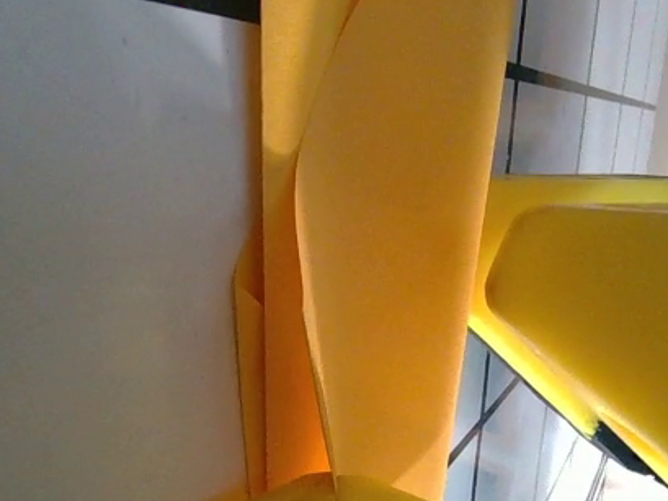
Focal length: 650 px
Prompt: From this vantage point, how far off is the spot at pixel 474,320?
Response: 128 millimetres.

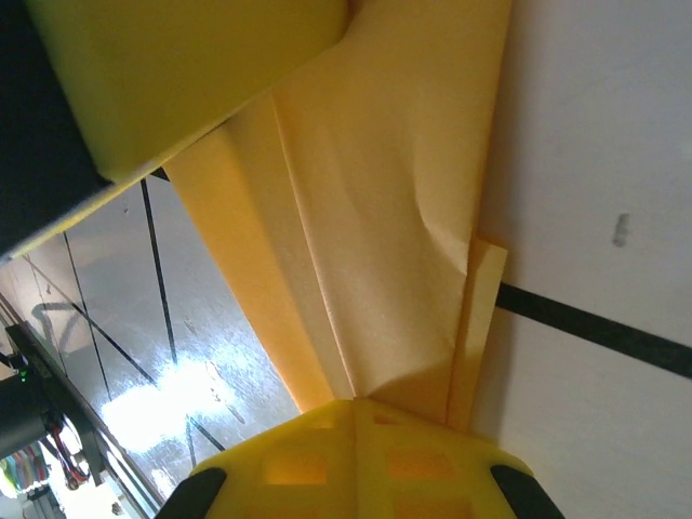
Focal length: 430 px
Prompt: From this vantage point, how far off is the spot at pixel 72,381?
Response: 320 millimetres.

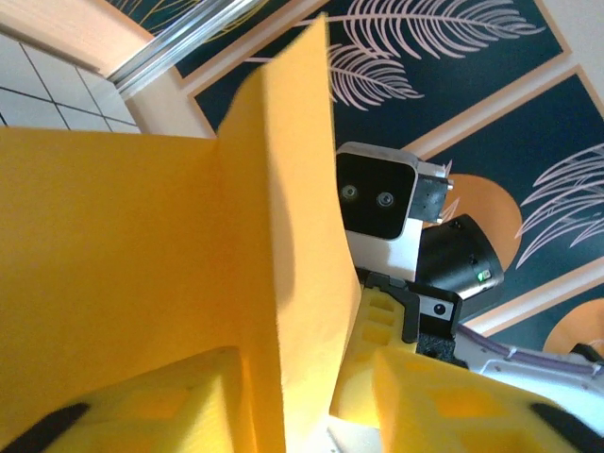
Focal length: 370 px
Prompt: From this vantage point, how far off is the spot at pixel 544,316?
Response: 690 millimetres.

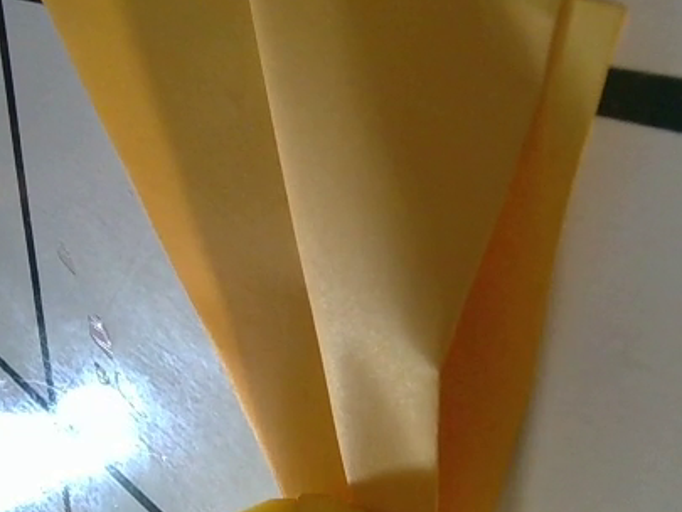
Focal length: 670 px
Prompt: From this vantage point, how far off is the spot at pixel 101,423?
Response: 142 millimetres.

